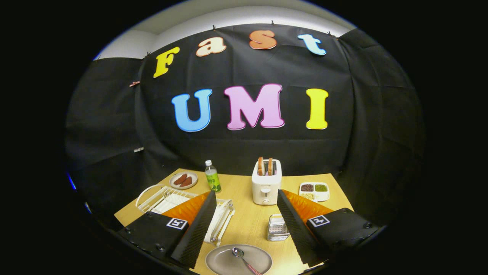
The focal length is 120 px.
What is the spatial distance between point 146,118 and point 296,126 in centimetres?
117.4

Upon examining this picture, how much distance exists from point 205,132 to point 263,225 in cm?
66.7

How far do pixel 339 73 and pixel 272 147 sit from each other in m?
0.814

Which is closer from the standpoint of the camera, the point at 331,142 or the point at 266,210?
the point at 266,210

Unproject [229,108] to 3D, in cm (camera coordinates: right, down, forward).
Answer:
(-10.9, -23.1, 70.8)

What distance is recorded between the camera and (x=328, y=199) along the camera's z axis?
42.5cm

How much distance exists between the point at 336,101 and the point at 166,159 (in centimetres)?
137.6

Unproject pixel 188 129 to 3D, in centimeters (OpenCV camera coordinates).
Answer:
(-39.5, -10.0, 76.9)

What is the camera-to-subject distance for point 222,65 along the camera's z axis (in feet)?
2.066

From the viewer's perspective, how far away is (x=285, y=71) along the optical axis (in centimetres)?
62.0

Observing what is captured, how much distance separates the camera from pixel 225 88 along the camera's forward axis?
0.673m

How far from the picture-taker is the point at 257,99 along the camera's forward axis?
0.678 metres

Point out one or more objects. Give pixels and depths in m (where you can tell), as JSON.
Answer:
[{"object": "plate", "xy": [221, 261]}, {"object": "desk", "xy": [244, 225], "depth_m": 0.367}, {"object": "dish rack", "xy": [159, 199], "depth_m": 0.473}, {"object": "basket", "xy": [276, 228], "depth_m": 0.307}, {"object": "spoon", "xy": [244, 260]}]

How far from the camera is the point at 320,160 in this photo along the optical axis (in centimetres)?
76.2

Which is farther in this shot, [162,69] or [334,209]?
[162,69]

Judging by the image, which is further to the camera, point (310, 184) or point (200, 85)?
point (200, 85)

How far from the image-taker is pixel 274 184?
436 millimetres

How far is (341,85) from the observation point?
59.8 centimetres
